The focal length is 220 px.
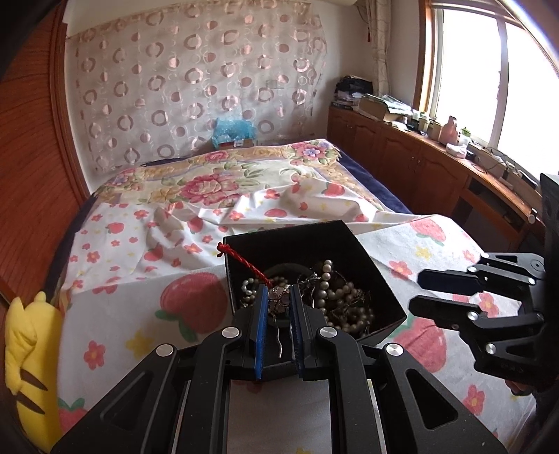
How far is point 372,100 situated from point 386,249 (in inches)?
65.16

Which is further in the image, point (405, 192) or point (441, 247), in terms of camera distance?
point (405, 192)

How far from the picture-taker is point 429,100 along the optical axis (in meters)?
1.268

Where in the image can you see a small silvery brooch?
(278, 301)

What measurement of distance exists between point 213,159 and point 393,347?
49.19 inches

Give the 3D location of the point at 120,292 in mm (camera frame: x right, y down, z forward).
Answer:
(-197, 68, 206)

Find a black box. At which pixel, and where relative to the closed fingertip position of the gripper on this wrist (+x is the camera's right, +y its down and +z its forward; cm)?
(378, 276), offset (8.8, -0.1, 4.3)

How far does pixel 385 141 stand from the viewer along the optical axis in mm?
1390

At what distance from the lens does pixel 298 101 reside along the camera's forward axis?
171.9 cm

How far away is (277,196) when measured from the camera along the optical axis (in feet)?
2.877

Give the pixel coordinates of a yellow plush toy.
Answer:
(24, 335)

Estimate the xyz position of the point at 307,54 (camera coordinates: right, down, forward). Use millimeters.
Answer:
(255, -1669, 1415)

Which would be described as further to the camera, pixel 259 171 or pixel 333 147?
pixel 333 147

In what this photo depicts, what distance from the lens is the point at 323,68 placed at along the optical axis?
1.559 m

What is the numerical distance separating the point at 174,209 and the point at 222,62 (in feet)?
4.787

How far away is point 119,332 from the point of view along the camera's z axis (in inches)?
6.61

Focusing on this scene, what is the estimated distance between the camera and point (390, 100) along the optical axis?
133.2 centimetres

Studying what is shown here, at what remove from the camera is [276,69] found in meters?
1.467

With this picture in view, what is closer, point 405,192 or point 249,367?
point 249,367

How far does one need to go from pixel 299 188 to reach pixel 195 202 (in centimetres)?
43.1
